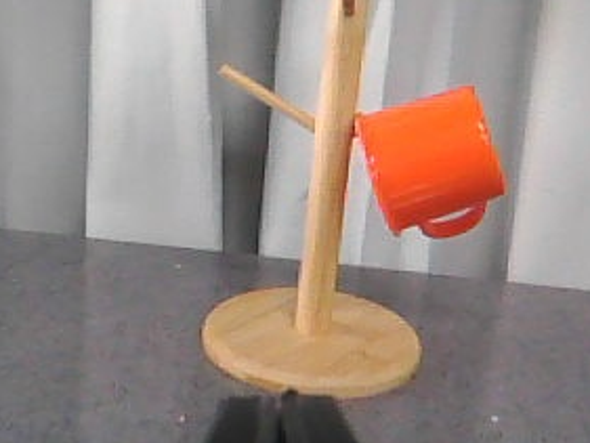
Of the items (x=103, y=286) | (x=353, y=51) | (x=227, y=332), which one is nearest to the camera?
(x=353, y=51)

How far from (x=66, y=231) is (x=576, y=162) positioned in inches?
14.96

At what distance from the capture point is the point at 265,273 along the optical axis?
730 millimetres

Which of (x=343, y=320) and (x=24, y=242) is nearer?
(x=343, y=320)

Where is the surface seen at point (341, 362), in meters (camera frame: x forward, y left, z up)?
(0.586, -0.026, -0.080)

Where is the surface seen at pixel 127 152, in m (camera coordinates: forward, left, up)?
(0.754, 0.123, 0.051)

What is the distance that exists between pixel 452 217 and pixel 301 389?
0.137 m

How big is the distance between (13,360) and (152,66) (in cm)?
25.0

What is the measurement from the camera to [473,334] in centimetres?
65.9

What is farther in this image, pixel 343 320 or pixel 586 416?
pixel 343 320

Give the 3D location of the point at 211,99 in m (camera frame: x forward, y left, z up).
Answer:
(0.737, 0.060, 0.087)

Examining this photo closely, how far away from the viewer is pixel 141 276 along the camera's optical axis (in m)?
0.702

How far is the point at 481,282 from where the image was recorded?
744 millimetres

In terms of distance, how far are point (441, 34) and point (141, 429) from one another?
0.353 metres

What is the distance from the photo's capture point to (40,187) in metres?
0.781

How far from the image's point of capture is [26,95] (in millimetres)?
758

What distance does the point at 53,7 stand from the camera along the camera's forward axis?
29.14 inches

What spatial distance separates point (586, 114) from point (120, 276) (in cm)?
33.6

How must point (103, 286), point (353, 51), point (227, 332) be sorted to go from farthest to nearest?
1. point (103, 286)
2. point (227, 332)
3. point (353, 51)

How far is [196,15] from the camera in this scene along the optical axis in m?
0.714

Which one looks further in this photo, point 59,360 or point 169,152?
point 169,152

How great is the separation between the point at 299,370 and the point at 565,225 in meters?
0.266

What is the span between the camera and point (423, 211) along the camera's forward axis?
22.51 inches
